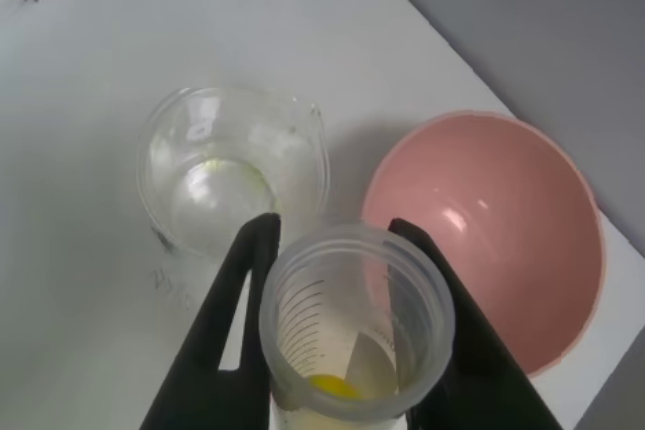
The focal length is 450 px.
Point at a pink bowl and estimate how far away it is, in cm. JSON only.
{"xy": [476, 179], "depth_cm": 28.6}
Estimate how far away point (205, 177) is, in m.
0.284
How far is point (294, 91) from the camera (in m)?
0.304
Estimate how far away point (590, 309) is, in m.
0.249
